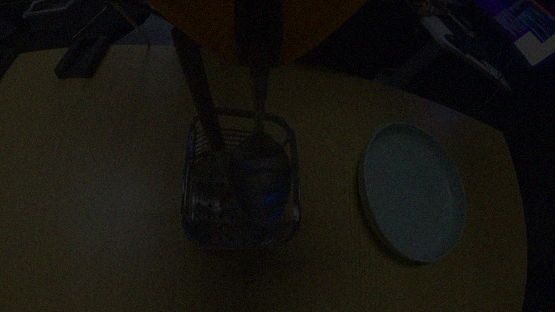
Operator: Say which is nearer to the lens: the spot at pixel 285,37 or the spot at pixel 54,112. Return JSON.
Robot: {"estimate": "spot at pixel 285,37"}
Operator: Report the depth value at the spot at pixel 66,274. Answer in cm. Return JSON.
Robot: {"estimate_cm": 17.1}
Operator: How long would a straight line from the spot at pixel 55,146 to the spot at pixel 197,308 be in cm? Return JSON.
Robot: {"estimate_cm": 24.1}
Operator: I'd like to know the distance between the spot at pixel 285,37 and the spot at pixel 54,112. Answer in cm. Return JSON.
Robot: {"estimate_cm": 28.2}
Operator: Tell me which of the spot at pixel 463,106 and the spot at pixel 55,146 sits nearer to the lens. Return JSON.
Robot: {"estimate": "spot at pixel 55,146"}
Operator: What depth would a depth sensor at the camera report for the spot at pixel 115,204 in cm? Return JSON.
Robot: {"estimate_cm": 21.9}
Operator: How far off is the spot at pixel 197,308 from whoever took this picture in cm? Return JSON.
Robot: {"estimate_cm": 20.5}
